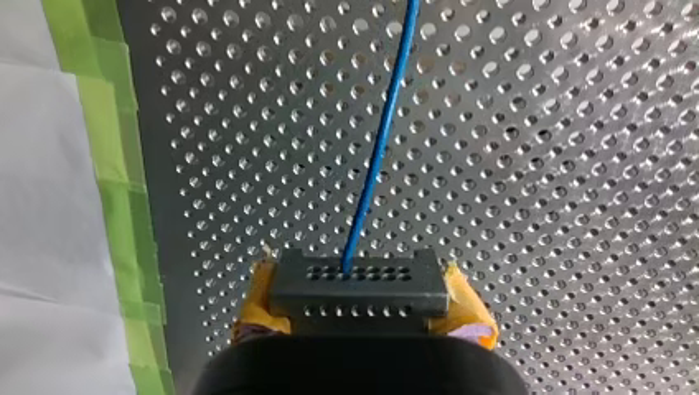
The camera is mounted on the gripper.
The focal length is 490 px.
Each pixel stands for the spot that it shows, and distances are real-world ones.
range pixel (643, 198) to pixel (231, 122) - 28.3 cm.
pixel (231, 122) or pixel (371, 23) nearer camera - Pixel (371, 23).
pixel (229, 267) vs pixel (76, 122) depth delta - 5.8 cm.
